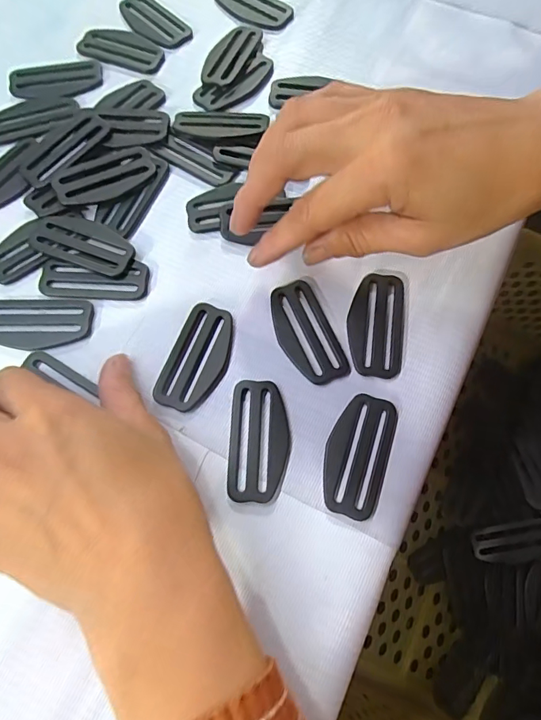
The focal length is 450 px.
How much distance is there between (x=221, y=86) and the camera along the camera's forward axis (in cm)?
29.4

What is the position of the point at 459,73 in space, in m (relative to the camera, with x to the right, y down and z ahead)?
(0.129, -0.195, 0.308)

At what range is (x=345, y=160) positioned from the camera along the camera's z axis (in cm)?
18.7

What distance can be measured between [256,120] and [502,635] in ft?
1.312

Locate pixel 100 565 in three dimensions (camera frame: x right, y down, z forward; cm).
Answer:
(-5.6, 6.7, 14.7)

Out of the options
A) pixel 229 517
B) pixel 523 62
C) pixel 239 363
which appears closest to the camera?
pixel 229 517

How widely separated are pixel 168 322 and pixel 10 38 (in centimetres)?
24.9

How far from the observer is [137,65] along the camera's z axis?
1.004 feet

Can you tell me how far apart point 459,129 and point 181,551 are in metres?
0.184

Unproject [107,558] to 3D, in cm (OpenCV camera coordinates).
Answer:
(-5.3, 6.5, 14.8)

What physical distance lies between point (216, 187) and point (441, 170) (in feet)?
0.474

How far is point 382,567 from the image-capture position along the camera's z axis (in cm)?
20.7

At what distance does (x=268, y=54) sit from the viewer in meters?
0.311

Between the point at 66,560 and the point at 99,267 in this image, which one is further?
the point at 99,267

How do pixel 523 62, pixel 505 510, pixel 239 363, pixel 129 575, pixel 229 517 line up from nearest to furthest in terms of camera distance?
pixel 129 575, pixel 229 517, pixel 239 363, pixel 523 62, pixel 505 510

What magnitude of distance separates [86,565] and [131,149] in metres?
0.235

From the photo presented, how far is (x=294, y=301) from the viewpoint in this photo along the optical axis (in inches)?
9.76

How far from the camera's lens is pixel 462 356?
24.1 cm

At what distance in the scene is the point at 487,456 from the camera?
37.0 cm

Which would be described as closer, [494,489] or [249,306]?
[249,306]

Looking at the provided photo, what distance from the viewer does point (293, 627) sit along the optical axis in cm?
19.8

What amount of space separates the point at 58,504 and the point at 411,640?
29.2cm

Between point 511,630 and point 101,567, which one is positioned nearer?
point 101,567
